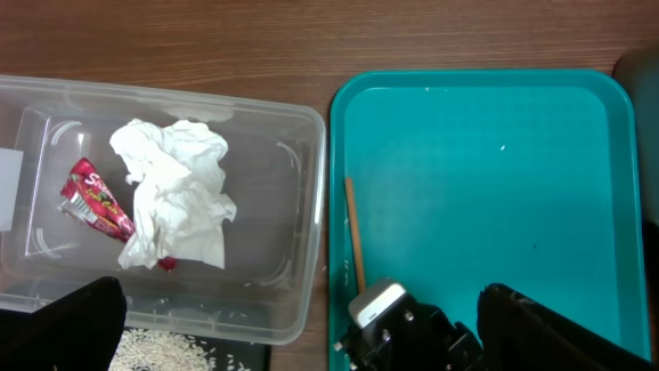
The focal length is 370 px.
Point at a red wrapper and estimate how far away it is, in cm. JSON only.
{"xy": [90, 206], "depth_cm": 35.3}
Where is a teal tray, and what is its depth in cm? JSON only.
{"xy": [486, 155], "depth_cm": 38.4}
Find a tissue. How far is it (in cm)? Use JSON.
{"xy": [171, 154], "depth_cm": 35.0}
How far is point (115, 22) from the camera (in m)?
0.418
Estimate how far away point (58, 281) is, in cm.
37.3
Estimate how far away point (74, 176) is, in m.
0.356
